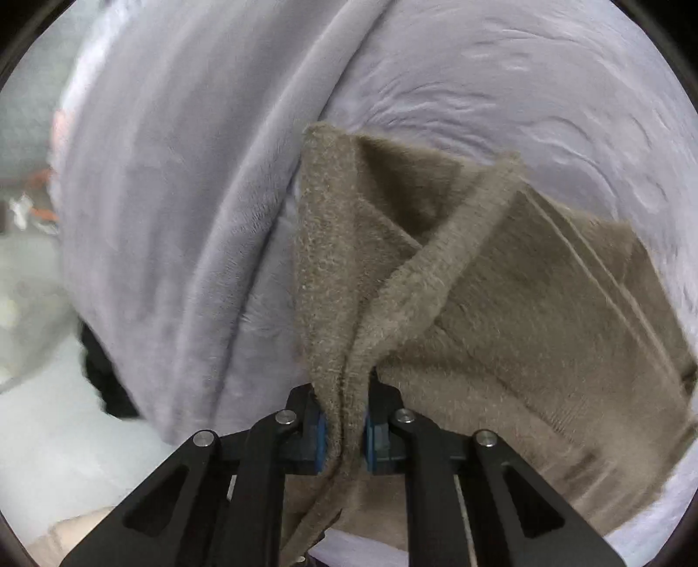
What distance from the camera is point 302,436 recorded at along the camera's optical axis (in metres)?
0.07

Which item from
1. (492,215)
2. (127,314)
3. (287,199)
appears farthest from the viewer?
(127,314)

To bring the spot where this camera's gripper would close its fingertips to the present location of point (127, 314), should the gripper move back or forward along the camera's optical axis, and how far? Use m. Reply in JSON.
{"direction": "forward", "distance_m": 0.080}

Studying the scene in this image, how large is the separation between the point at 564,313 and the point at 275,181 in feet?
0.49

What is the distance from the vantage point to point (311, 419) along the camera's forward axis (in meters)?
0.08

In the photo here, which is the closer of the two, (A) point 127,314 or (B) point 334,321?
(B) point 334,321

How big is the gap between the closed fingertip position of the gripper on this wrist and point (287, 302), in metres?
0.05

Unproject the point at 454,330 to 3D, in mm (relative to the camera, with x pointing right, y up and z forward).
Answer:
(46, -14, 104)

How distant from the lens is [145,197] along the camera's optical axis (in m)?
0.15

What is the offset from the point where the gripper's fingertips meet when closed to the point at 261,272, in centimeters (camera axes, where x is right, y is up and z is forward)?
(-4.4, 4.9, 0.7)

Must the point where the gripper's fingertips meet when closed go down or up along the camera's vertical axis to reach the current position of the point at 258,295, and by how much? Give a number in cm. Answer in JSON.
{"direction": "up", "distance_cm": 3.7}

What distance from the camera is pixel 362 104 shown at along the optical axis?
0.343 ft

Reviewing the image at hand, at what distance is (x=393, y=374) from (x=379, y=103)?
0.408 feet

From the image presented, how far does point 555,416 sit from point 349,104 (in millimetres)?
188

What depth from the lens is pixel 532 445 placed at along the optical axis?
0.315ft

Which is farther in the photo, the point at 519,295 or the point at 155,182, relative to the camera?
the point at 155,182

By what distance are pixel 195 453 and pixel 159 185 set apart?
0.17 meters

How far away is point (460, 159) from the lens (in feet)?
0.30

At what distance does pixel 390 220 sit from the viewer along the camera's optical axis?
4.23 inches

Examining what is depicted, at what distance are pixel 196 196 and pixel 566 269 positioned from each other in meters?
0.20

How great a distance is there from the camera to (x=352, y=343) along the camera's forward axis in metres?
0.09

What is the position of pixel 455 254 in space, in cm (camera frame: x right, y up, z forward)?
(4.1, 1.6, 9.1)

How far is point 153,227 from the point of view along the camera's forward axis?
6.14 inches

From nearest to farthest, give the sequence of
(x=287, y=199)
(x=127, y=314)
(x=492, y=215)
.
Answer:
(x=492, y=215) < (x=287, y=199) < (x=127, y=314)

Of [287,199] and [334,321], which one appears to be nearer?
[334,321]

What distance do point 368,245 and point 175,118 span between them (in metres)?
0.16

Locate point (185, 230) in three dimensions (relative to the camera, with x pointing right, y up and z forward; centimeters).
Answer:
(-10.1, 4.2, 14.6)
